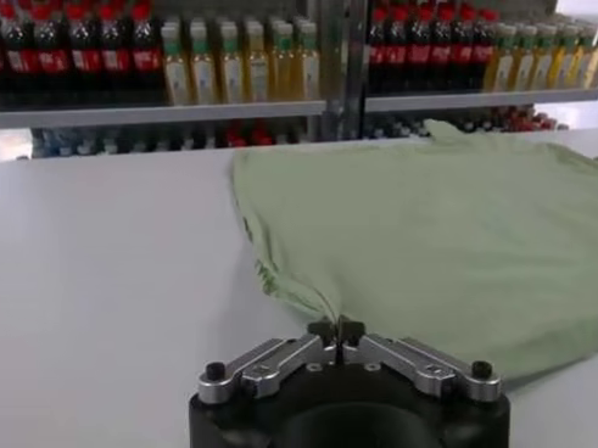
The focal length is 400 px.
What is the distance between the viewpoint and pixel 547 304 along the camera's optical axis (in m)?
0.33

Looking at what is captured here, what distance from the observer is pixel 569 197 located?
1.635ft

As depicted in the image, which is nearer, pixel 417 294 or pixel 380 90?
pixel 417 294

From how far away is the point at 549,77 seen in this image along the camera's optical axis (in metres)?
1.30

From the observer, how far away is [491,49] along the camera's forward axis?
120.6cm

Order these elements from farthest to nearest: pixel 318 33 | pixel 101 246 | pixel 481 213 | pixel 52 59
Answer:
pixel 318 33 > pixel 52 59 > pixel 481 213 > pixel 101 246

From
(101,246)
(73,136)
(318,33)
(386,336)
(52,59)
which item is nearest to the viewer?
(386,336)

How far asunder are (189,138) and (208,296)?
1043 mm

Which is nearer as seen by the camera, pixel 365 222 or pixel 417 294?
pixel 417 294

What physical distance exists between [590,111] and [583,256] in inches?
83.10

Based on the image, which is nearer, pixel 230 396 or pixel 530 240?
pixel 230 396

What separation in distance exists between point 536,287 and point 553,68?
4.127 feet

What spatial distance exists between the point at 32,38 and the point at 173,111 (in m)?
0.35

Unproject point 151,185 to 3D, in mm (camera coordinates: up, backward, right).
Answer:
(49, -524, -190)

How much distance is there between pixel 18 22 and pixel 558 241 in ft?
3.90

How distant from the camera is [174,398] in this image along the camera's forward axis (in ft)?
0.86

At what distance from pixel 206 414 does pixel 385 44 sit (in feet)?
3.91

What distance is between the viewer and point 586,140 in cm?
69.9

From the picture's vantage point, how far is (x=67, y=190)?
506 mm

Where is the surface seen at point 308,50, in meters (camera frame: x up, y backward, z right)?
(0.479, -1.115, 0.028)

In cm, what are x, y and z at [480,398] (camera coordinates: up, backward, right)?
(-6.9, -15.6, 7.2)

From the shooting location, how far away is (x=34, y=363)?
0.940 ft

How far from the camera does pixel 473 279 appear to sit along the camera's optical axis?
357mm
